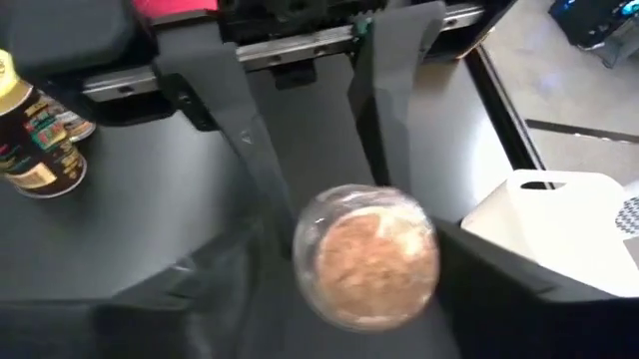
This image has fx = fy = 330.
Prompt: Checking: how far is the cork lid seen at (368, 253) from my camera right now?
Response: 82 mm

